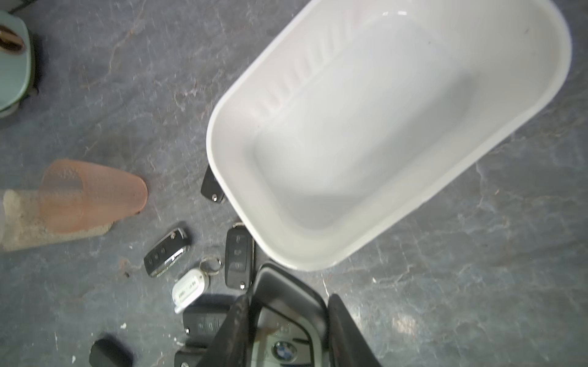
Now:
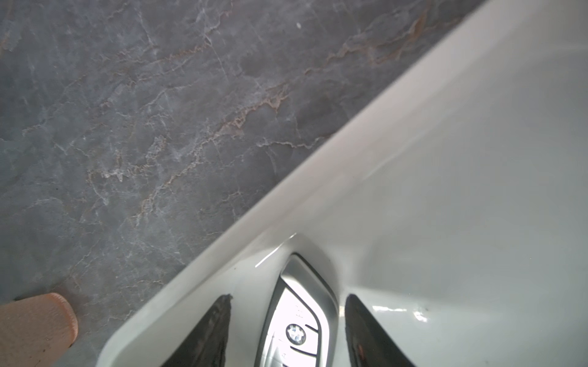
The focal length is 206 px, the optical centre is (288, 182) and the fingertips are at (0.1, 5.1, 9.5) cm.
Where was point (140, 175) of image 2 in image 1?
[207, 90]
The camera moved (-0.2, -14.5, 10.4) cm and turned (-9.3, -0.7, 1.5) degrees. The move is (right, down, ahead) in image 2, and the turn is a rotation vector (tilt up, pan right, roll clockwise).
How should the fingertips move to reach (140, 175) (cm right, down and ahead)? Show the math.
Match in image 1: (207, 90)
Lens distortion: small, but non-square pixels can throw off triangulation
Estimated depth: about 14.2 cm
Right of the camera = (x - centre x) * depth / focal length = (140 - 288) * 14.2 / 206 = -10.2 cm
Down from the camera = (y - centre y) * depth / focal length = (175 - 182) * 14.2 / 206 = -0.5 cm
From the fingertips = (right, down, depth) - fingertips = (-10.2, -0.5, 14.2) - (0.1, 5.1, 9.5) = (-10.3, -5.6, 4.7) cm
Is that point where the fingertips would close? no
